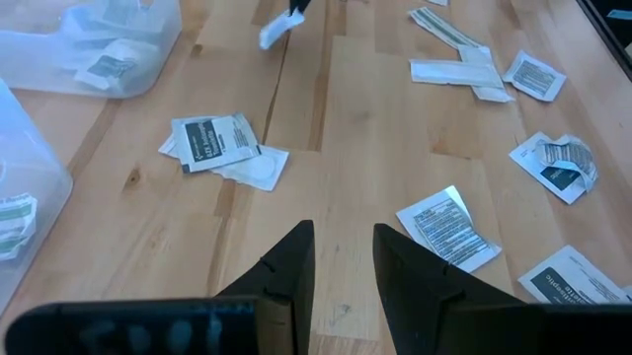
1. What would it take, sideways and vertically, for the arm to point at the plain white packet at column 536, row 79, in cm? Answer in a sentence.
To line the gripper up with the plain white packet at column 536, row 79, it should move 20.8 centimeters right and 4.2 centimeters up.
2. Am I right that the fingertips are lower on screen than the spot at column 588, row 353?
No.
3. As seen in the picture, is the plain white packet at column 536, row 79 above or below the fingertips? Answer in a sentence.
In the picture, the plain white packet at column 536, row 79 is above the fingertips.
